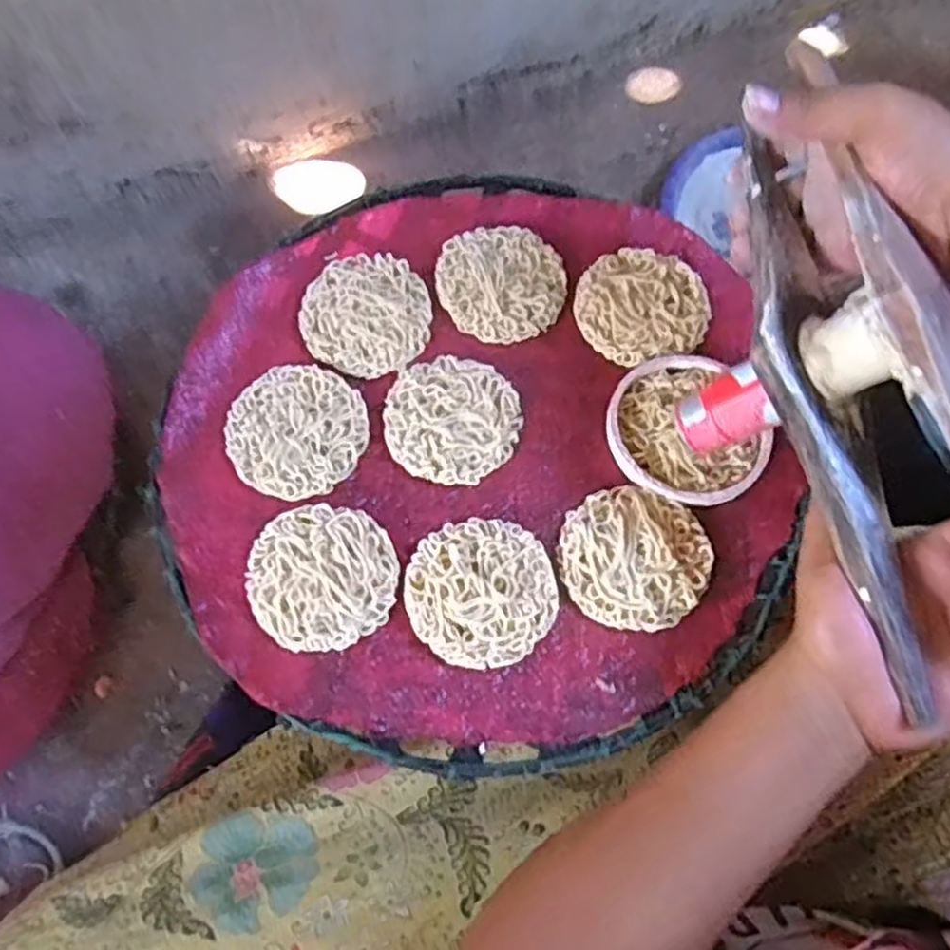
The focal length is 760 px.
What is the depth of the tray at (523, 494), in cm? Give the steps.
Edge pixels: (151, 482), (805, 482)
Physical size ≈ 35.8 cm
Size in pixels = 805 − 151 = 654 px
Depth = focal length × physical size / size in pixels = 760 × 35.8 / 654 = 41.6 cm
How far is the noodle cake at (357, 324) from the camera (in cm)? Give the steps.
Edge pixels: (297, 316), (433, 316)
Physical size ≈ 7.9 cm
Size in pixels = 433 − 297 = 136 px
Depth = focal length × physical size / size in pixels = 760 × 7.9 / 136 = 44.1 cm
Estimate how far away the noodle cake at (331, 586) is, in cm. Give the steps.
Edge pixels: (245, 578), (399, 578)
Physical size ≈ 7.9 cm
Size in pixels = 399 − 245 = 154 px
Depth = focal length × physical size / size in pixels = 760 × 7.9 / 154 = 39.0 cm
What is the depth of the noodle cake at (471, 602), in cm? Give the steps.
Edge pixels: (402, 596), (560, 596)
Physical size ≈ 8.0 cm
Size in pixels = 560 − 402 = 158 px
Depth = focal length × physical size / size in pixels = 760 × 8.0 / 158 = 38.5 cm
